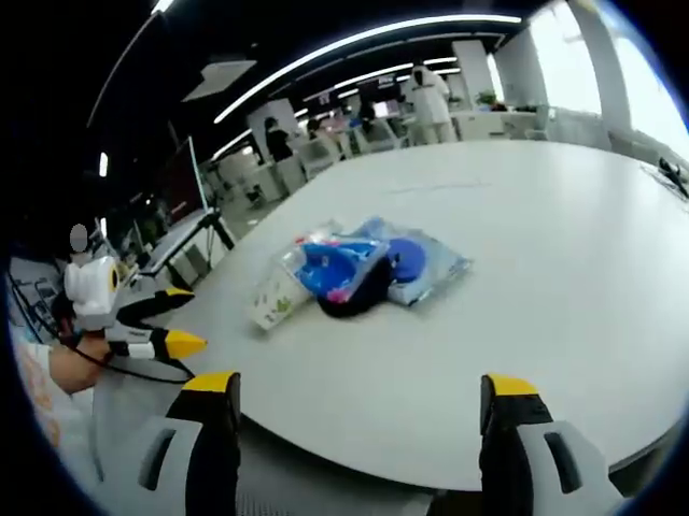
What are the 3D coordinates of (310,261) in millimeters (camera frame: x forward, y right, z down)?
(356, -71, -9)

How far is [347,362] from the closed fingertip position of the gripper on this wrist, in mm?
119

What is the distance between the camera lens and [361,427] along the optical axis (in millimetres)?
172

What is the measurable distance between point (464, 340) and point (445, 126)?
2.852m

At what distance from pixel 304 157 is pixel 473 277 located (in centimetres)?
300.9

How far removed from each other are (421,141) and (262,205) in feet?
9.886

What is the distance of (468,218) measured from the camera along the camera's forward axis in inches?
14.69

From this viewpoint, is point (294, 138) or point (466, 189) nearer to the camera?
point (466, 189)

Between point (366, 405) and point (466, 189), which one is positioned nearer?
point (366, 405)

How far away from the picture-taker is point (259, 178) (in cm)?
370.6

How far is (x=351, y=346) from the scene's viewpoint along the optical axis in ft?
0.819

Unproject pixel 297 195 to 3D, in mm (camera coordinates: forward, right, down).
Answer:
(884, -238, -299)

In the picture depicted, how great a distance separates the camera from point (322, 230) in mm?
399

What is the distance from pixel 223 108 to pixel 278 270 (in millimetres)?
5220

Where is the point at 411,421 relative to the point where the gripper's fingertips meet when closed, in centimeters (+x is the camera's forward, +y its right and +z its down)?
(3.5, 3.8, 8.0)

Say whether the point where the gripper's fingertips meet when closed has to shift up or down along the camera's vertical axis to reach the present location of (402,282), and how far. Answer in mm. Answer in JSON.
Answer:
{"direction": "up", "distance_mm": 36}

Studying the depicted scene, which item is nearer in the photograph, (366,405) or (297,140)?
(366,405)

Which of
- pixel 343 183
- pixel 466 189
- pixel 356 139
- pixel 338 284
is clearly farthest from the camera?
pixel 356 139

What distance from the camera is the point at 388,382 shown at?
20.2cm

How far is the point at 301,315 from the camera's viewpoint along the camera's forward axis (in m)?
0.316

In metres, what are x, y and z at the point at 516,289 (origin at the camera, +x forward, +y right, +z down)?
(0.227, 0.196, 0.027)

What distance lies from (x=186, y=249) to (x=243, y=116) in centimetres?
383.8

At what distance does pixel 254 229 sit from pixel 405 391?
70.8 centimetres

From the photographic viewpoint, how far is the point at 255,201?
412.4 centimetres

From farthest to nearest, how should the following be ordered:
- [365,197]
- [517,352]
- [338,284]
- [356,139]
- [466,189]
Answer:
[356,139], [365,197], [466,189], [338,284], [517,352]

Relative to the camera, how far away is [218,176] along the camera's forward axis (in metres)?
4.067

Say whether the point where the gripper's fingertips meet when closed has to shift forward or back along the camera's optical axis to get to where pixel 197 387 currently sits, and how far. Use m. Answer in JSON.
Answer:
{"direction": "back", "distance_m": 0.054}
